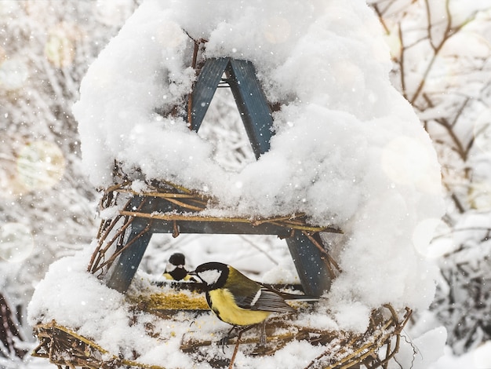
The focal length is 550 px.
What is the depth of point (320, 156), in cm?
58.4
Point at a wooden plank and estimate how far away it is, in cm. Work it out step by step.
Position in the image: (251, 104)
Edge pixels: (237, 60), (265, 151)
Apparent size = √((265 − 237)² + (151 − 60)²) = 95 px
Actual size ≈ 10.4 cm
Distance = focal length × actual size / apparent size = 550 × 10.4 / 95 = 60.2 cm
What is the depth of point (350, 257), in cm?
61.1
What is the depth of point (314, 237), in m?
0.605
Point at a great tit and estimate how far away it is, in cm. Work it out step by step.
Position in the image: (241, 295)
Edge pixels: (190, 273), (317, 300)
Apparent size = √((317 − 190)² + (300 − 273)²) = 130 px
Actual size ≈ 13.7 cm
Distance = focal length × actual size / apparent size = 550 × 13.7 / 130 = 58.0 cm
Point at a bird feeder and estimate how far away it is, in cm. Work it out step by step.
Position in the image: (186, 201)
Edge pixels: (214, 231), (238, 60)
Apparent size = √((238 − 214)² + (231 − 60)²) = 173 px
Actual size ≈ 18.5 cm
Distance = focal length × actual size / apparent size = 550 × 18.5 / 173 = 58.8 cm
